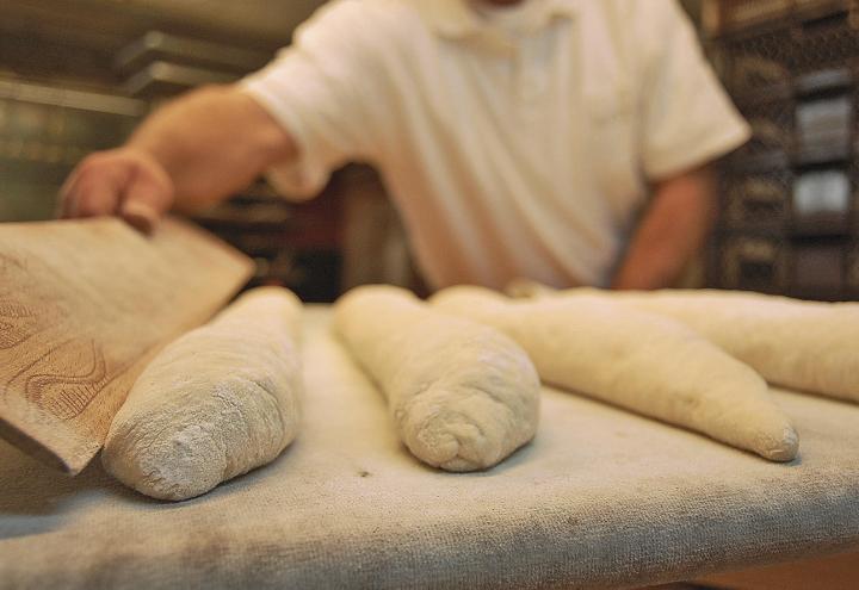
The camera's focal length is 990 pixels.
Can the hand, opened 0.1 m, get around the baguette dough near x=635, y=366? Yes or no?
yes
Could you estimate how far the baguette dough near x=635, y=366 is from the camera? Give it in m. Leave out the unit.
0.745
